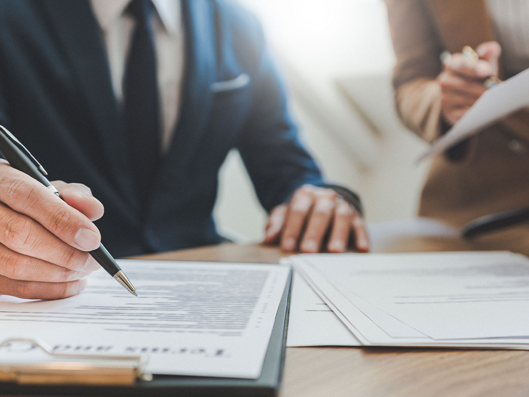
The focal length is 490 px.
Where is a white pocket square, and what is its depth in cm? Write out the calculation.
Pixel: (230, 84)
Edge pixels: (211, 89), (249, 78)
Apparent size = sqrt((249 - 211)^2 + (89 - 78)^2) = 40 px
Physical size ≈ 8.0 cm
Distance from the camera = focal length * physical size / apparent size = 490 * 8.0 / 40 = 98.0 cm
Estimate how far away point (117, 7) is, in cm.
80.3
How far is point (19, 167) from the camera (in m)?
0.477
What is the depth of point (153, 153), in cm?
87.2
